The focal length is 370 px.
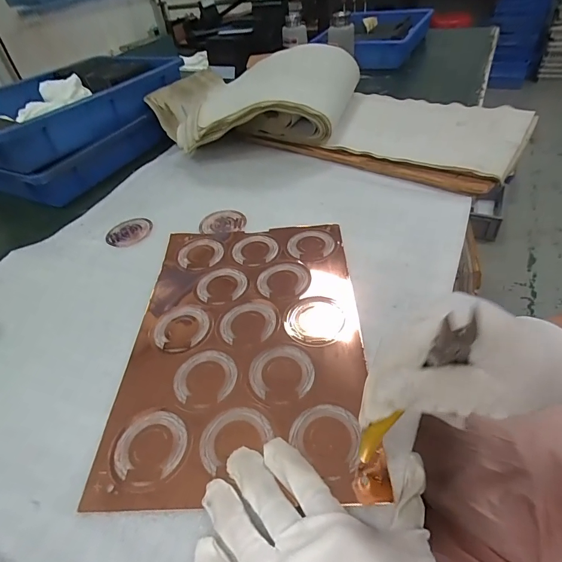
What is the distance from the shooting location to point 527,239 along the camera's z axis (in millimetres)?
1459

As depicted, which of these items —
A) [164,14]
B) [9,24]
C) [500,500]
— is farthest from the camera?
[164,14]

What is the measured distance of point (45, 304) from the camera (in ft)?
1.267

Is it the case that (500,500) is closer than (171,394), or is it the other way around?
(171,394)

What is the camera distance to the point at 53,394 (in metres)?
0.316

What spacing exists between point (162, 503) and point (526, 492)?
13.73 inches

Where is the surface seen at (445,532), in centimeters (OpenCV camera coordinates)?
(19.0, 29.1, 42.8)

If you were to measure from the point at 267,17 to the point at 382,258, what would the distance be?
75.3 cm

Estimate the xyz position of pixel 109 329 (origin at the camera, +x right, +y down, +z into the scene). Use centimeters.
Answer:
(-16.8, 4.7, 36.0)

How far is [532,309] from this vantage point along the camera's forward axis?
1.235 metres

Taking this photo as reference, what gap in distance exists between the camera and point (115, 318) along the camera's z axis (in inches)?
14.51

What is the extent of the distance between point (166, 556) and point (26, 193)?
1.772 ft

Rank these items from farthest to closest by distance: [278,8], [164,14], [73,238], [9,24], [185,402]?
[164,14], [9,24], [278,8], [73,238], [185,402]

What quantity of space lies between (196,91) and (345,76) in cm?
27.5

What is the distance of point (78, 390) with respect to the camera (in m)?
0.318

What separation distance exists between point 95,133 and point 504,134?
1.973ft

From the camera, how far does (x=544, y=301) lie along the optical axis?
4.078 ft

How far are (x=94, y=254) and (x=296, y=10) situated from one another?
3.244 feet

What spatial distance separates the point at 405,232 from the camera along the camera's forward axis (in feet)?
1.375

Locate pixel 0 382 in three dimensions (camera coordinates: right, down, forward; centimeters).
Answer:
(-24.8, 9.0, 32.7)

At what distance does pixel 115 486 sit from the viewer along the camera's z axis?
0.841 ft

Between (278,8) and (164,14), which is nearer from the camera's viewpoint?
(278,8)

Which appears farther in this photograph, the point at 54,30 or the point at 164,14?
the point at 164,14
